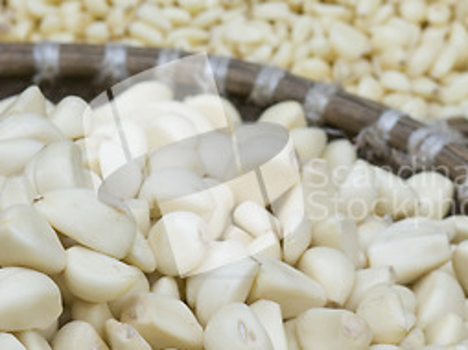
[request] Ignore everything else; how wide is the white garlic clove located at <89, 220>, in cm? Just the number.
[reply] 1.4
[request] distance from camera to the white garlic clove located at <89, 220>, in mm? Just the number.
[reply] 474
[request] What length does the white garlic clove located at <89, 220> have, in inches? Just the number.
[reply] 1.2
